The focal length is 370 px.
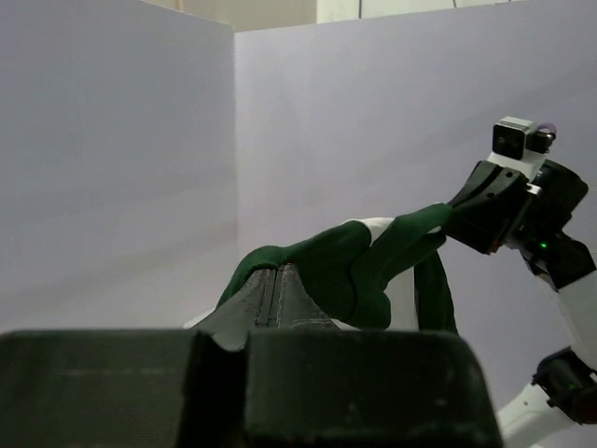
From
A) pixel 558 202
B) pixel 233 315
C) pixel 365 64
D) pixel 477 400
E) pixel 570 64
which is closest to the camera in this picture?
pixel 477 400

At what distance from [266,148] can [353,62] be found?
34.7 cm

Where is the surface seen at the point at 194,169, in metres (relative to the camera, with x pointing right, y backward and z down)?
(-0.273, -1.030, -0.163)

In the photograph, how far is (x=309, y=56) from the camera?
0.946m

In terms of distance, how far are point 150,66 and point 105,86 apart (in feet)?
0.413

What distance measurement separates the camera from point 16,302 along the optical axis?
0.721 m

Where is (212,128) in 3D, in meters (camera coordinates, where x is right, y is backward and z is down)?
(-0.228, -1.051, -0.285)

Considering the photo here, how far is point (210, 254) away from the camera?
1.156 meters

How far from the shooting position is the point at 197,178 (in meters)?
1.044

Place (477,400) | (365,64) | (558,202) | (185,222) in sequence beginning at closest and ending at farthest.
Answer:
(477,400) → (558,202) → (365,64) → (185,222)

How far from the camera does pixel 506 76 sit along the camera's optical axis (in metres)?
0.722

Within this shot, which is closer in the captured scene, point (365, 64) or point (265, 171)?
point (365, 64)

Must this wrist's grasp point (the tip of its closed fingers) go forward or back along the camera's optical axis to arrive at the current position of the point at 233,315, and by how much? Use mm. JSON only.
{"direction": "back", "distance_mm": 61}

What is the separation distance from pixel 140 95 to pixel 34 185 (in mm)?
304

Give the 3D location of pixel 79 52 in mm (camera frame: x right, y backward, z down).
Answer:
(-420, -718, -346)

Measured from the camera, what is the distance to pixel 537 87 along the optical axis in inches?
27.48

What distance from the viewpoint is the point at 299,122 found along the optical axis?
100.9 cm

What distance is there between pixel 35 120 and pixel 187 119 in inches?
14.35

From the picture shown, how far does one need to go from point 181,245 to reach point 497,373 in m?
0.883

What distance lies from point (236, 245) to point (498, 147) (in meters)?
0.942

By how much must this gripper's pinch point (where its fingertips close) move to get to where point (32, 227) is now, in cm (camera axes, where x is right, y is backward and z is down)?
(-50.8, -56.8, -1.7)

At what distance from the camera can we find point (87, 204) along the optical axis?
799mm

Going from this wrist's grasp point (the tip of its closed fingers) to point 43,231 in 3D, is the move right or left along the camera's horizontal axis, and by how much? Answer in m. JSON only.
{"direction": "left", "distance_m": 0.498}

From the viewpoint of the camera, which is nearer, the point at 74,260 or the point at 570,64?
the point at 570,64

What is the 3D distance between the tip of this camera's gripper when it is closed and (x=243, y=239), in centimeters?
109.1

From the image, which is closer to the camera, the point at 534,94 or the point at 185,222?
the point at 534,94

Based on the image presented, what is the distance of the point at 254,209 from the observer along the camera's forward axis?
46.20 inches
